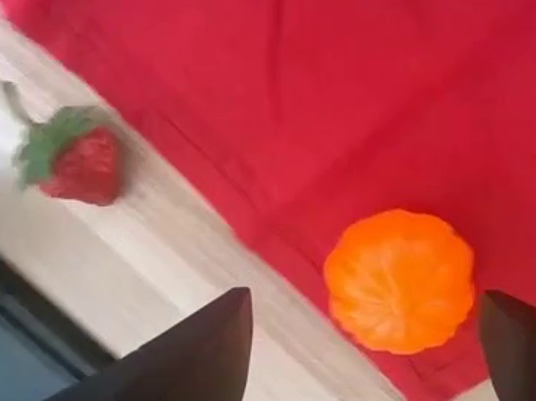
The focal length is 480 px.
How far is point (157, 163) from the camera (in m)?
0.194
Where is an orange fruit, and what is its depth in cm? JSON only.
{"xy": [399, 261], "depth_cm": 15.4}
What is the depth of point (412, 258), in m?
0.154
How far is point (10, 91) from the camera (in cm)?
19.7
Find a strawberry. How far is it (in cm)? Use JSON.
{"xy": [66, 155], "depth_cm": 16.9}
